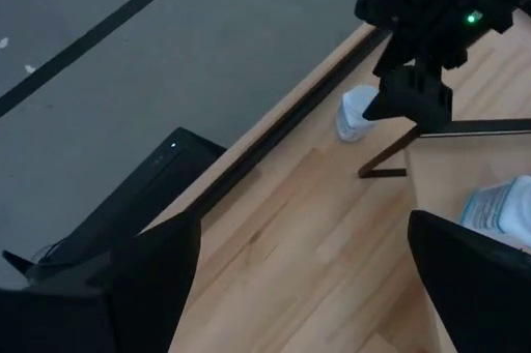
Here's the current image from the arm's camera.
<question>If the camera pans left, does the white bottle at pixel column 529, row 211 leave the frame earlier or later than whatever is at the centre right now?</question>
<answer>Earlier.</answer>
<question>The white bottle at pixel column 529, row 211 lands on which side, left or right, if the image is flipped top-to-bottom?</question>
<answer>Right.</answer>
